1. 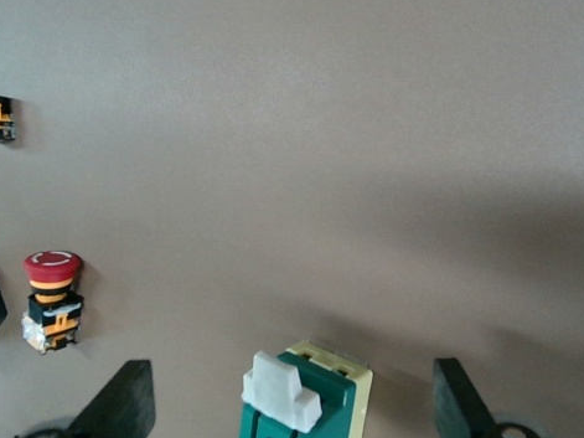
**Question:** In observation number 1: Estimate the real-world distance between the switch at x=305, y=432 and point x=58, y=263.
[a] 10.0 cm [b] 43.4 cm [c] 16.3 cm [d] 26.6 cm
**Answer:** d

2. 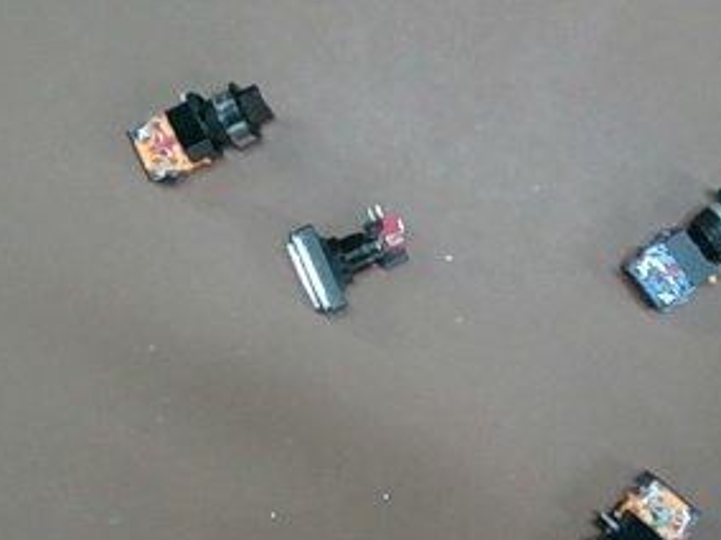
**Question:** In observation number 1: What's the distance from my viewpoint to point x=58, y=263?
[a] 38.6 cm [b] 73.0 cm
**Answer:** a

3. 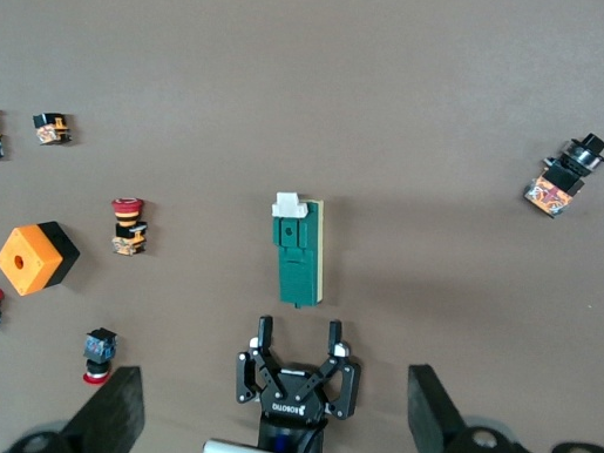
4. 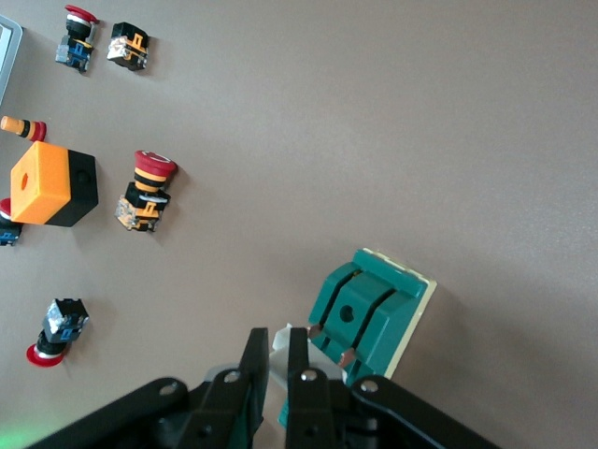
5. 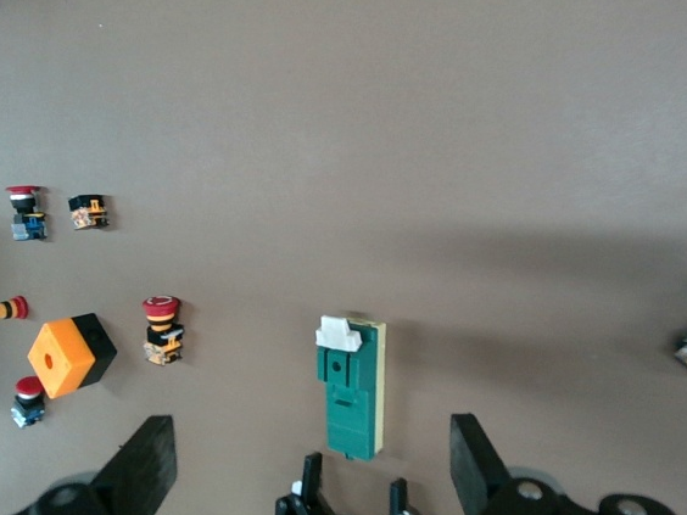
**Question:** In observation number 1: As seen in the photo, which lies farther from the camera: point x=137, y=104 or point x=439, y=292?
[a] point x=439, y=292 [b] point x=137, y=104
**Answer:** b

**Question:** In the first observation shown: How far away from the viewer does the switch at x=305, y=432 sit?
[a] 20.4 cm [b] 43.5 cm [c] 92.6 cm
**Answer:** a

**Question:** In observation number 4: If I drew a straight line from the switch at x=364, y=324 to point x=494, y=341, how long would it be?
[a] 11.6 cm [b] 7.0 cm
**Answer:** b

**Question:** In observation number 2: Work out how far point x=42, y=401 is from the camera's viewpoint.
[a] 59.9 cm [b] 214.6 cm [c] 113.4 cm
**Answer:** a

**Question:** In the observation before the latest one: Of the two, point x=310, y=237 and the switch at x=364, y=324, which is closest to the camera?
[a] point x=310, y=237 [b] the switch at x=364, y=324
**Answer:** b

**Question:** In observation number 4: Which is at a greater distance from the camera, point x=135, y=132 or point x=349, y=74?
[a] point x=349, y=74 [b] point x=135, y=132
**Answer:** b

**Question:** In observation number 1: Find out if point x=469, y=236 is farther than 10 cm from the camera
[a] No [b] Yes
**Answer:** b

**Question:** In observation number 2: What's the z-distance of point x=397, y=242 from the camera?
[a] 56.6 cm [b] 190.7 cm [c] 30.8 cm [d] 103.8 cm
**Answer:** a

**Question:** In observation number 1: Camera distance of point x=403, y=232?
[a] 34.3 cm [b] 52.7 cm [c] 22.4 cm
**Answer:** c

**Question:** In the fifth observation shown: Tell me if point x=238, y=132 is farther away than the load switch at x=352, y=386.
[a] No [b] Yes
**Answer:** b

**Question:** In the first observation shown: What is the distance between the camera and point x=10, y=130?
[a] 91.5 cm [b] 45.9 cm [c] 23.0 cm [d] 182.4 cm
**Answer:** b

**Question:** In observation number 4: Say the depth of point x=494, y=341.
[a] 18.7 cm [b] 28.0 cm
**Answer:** a

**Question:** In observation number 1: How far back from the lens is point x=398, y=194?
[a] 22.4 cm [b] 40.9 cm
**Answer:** a

